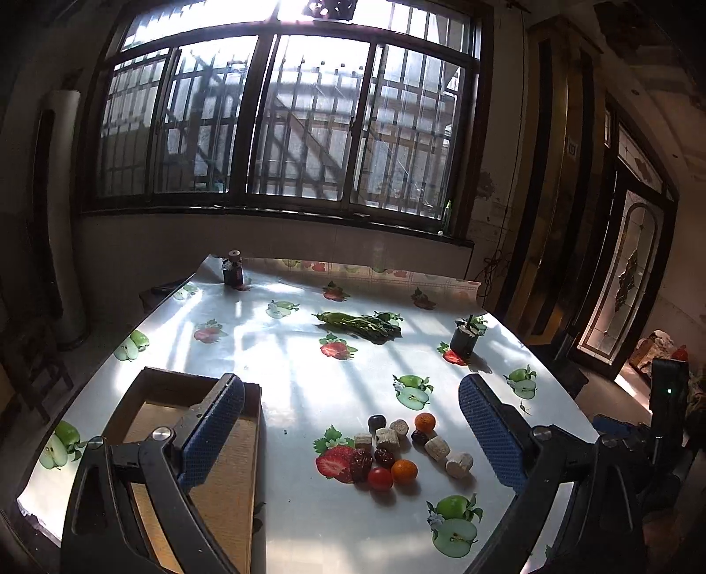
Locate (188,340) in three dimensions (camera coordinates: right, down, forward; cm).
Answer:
(-32.8, 8.6, 46.7)

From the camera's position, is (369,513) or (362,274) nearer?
(369,513)

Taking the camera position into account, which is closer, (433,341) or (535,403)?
(535,403)

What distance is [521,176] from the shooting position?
4.233 feet

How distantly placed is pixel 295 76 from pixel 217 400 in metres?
1.69

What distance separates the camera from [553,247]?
46.28 inches

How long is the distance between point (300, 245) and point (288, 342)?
94.0cm

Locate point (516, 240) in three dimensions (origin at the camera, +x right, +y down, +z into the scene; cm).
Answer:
(99.5, -34.6, 139.9)

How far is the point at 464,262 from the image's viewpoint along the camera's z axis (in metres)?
1.53

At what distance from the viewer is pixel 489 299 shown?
161.7 centimetres

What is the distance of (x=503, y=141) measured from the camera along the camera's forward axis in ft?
4.03

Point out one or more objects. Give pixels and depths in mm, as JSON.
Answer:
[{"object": "open cardboard box", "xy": [145, 389], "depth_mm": 317}, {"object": "red tomato", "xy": [380, 478], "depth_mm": 266}, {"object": "plum", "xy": [376, 422], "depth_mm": 359}]

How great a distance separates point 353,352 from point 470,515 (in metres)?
0.38

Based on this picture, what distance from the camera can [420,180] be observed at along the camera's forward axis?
1443mm

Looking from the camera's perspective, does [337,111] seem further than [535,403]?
Yes

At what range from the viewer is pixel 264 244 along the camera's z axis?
136.1cm

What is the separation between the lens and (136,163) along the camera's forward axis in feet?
4.03

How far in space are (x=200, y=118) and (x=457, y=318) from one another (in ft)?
5.57
